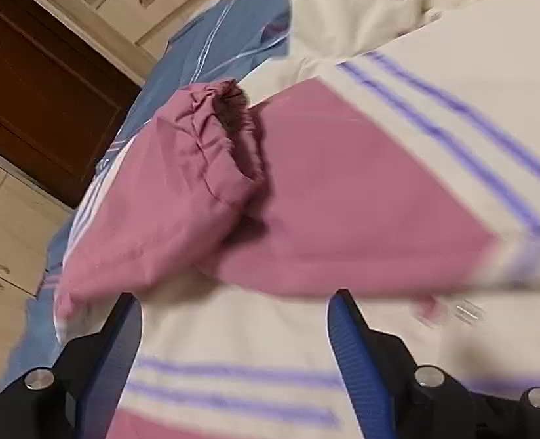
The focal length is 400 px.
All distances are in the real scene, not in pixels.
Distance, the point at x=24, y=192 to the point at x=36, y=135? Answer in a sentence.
Going straight from the point at x=24, y=192 to the point at x=36, y=135 covers 473 millimeters.
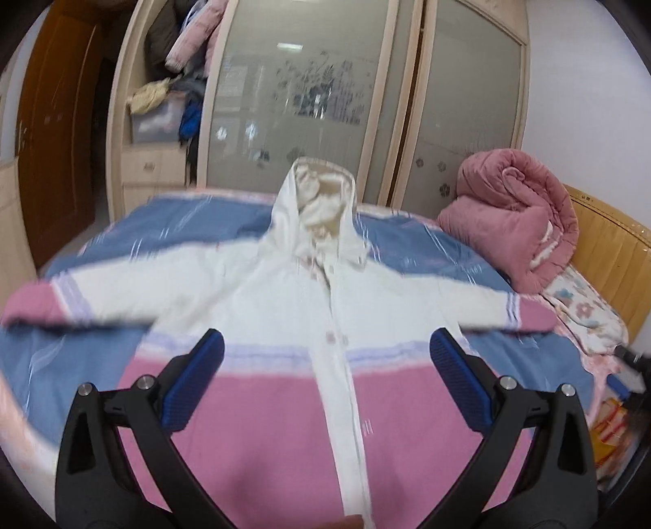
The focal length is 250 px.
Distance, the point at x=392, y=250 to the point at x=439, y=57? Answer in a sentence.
Going straight from the point at x=392, y=250 to the point at x=439, y=57 covers 1108 millimeters.
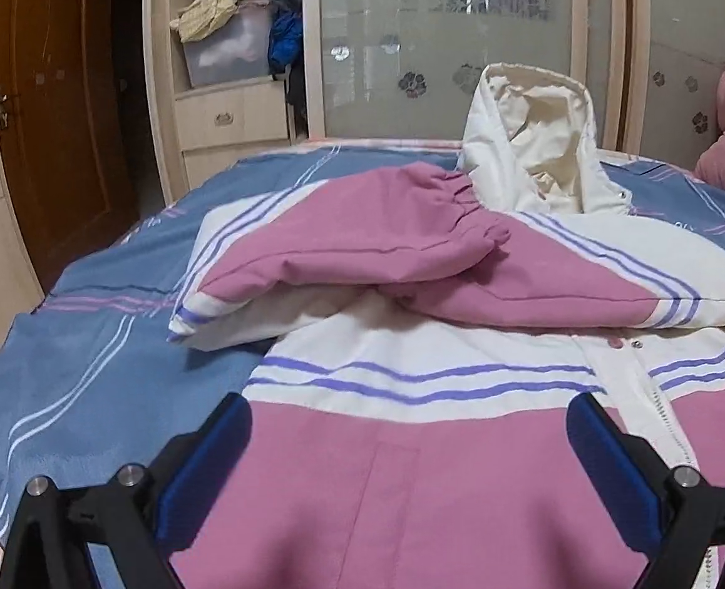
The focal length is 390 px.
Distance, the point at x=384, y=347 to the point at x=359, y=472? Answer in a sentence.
Going straight from the point at x=384, y=347 to the point at x=359, y=472 covers 104 millimeters.
